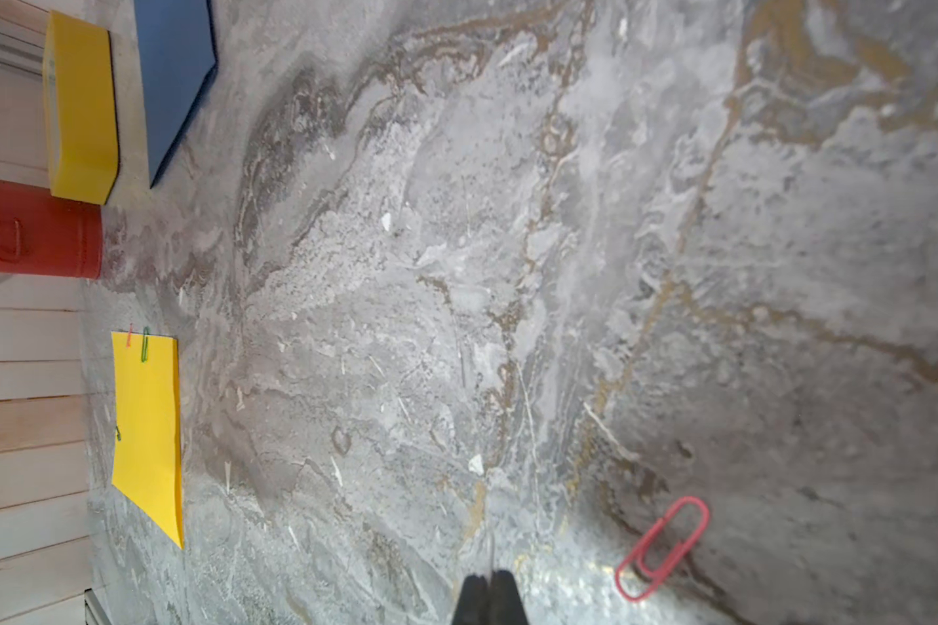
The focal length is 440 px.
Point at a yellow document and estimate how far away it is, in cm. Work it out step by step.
Location: (147, 382)
Edge pixels: (142, 335), (147, 515)
Span in the image = sqrt((147 - 142)**2 + (515 - 335)**2) = 180 px
Actual span ~ 14.9 cm
Depth = focal length * actual span / span in the image = 440 * 14.9 / 180 = 36.4 cm
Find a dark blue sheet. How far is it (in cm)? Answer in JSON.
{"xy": [173, 0], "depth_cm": 30.6}
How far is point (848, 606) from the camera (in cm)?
7.9
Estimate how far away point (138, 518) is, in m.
0.427
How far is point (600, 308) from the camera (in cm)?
10.8
